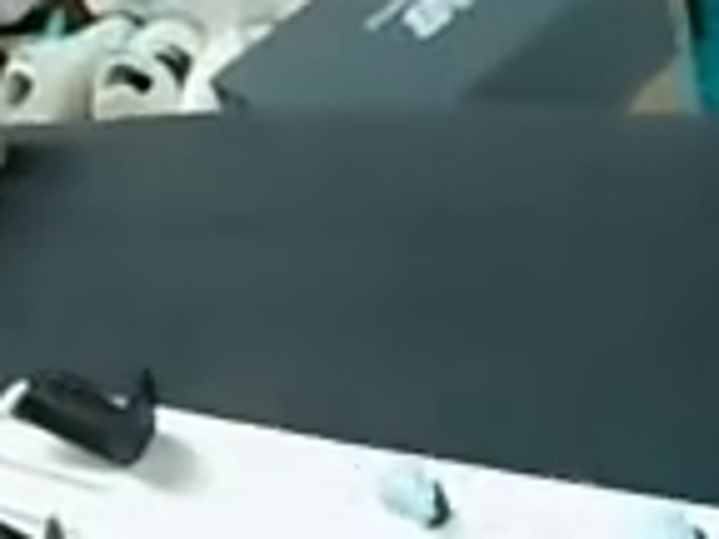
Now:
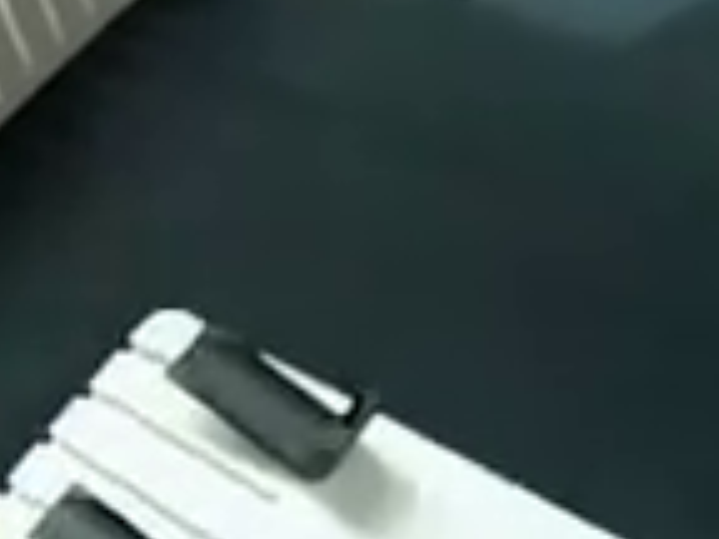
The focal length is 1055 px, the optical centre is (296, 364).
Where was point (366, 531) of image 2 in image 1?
[173, 490]
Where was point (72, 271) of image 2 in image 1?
out of view
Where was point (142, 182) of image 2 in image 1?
[3, 304]
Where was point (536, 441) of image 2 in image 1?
[302, 401]
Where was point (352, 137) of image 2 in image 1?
[154, 231]
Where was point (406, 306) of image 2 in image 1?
[200, 336]
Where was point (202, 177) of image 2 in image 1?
[46, 288]
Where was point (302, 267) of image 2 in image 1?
[121, 330]
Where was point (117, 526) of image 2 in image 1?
out of view
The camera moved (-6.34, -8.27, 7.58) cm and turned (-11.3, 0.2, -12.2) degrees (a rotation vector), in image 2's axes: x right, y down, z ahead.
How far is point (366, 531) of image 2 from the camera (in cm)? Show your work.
Match in image 1: (173, 490)
Lens distortion: small
Without the rotation = (173, 490) rotated by (11.3, -0.2, 12.2) degrees = (168, 254)
Disparity in y = 254 - 531 = -277 px
Pixels from centre = 254 - 364 = -110 px
Depth = (focal length × move down - pixels from centre × move ahead) / disparity = (1055 × (-8.27) - (-110) × 7.58) / (-277) = (-8724.85 - (-833.8)) / (-277) = -7891.05 / (-277) = 28.5 cm
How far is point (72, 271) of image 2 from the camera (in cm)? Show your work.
Match in image 1: out of view, so can't triangulate
Depth ≈ 37.7 cm
